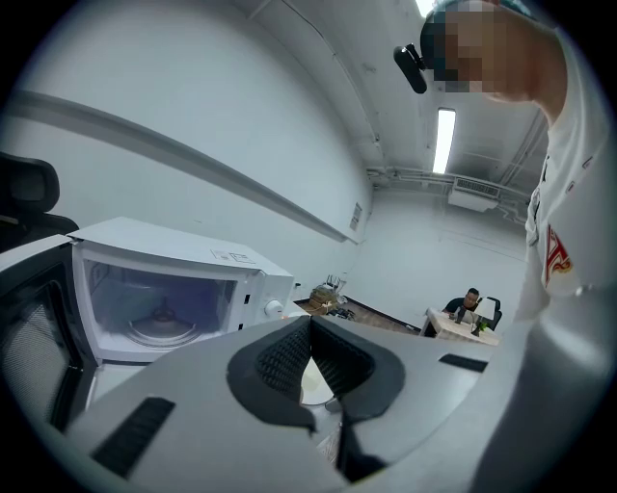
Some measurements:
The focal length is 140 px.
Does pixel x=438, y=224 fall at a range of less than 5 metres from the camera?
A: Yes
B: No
A
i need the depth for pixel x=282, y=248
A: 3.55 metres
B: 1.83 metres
B
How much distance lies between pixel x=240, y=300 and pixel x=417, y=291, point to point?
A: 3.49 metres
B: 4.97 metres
A
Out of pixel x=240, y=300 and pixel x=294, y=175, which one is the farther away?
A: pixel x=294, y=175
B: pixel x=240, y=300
A
